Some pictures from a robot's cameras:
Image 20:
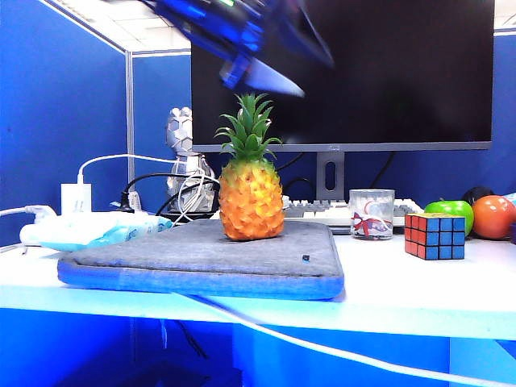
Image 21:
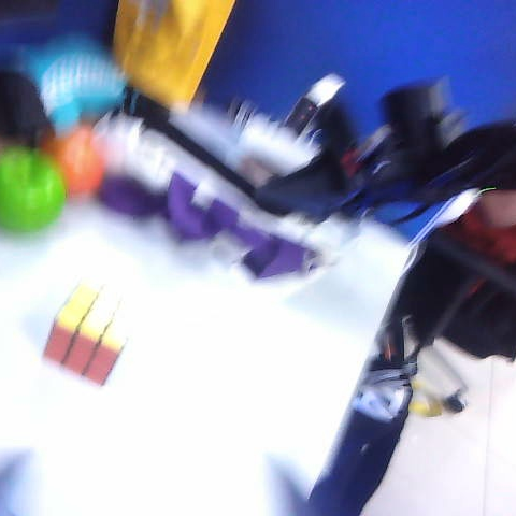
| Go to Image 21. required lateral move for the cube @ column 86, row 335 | Left. |
